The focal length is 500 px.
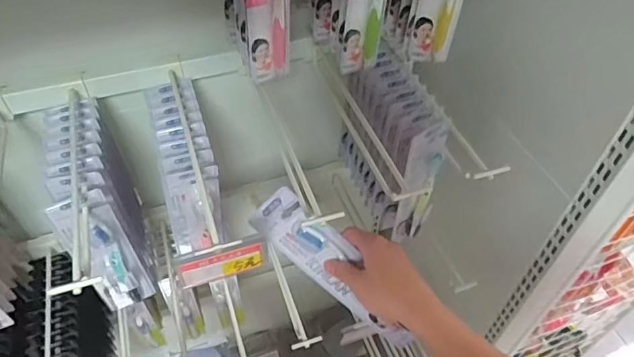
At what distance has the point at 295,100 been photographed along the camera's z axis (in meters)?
0.76

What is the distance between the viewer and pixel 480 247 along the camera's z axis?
2.618 feet

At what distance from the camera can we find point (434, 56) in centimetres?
55.8

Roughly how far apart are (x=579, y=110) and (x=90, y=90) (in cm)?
57.5

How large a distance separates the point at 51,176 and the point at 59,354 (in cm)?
30.0

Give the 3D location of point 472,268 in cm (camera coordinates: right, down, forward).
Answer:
(25.3, 14.7, 82.2)

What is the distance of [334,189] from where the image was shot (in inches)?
34.64

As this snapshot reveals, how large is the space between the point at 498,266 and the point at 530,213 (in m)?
0.12

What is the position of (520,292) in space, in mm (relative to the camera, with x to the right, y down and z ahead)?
(304, 171, 756)

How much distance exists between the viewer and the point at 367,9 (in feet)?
1.61

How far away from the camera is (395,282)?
0.46 metres

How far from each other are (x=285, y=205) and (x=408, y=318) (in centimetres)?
16.5

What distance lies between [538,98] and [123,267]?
546 mm

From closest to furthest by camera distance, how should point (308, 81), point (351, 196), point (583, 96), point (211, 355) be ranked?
point (583, 96) < point (308, 81) < point (351, 196) < point (211, 355)

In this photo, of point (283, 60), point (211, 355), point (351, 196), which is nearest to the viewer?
point (283, 60)

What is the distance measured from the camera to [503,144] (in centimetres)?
70.1

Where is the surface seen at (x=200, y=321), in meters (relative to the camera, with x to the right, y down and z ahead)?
(-0.209, 0.258, 0.908)

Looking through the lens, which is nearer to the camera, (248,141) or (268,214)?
(268,214)

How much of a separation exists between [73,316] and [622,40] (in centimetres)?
77.5

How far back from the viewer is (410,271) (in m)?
0.48

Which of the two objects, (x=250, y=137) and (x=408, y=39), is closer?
(x=408, y=39)

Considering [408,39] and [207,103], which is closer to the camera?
[408,39]

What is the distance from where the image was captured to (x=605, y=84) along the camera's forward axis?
0.55 meters
